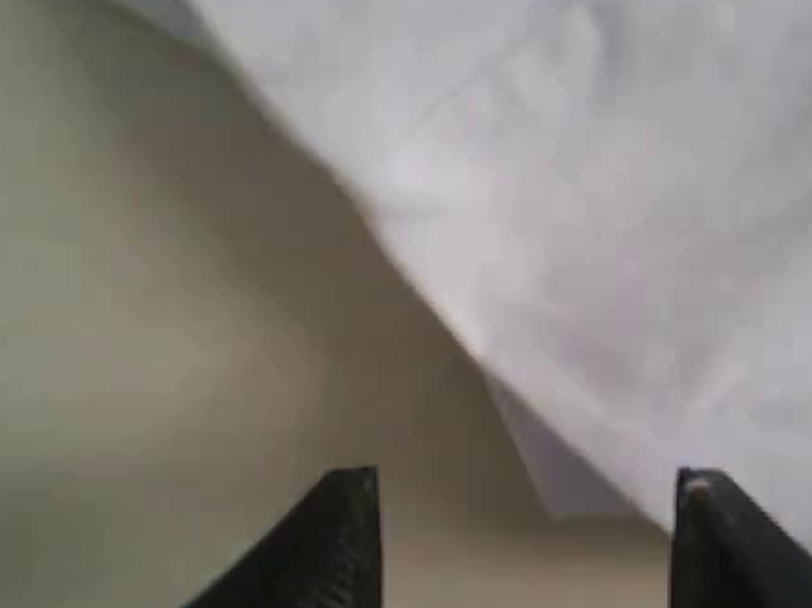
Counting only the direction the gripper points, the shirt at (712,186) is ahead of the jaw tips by 2.0 in.
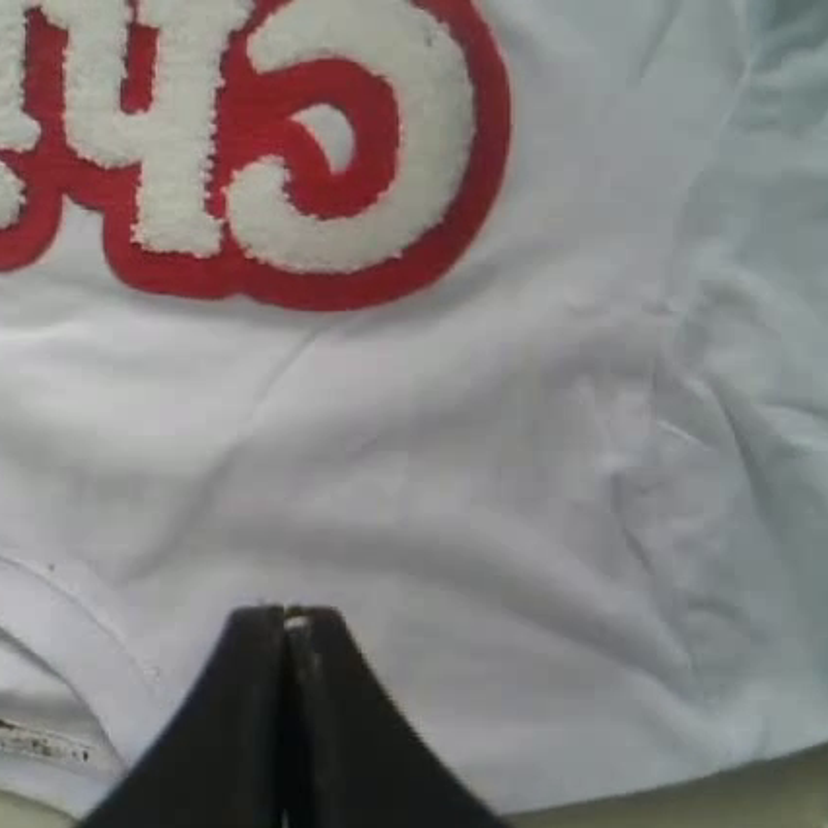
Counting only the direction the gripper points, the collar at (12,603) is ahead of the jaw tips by 5.5 in.
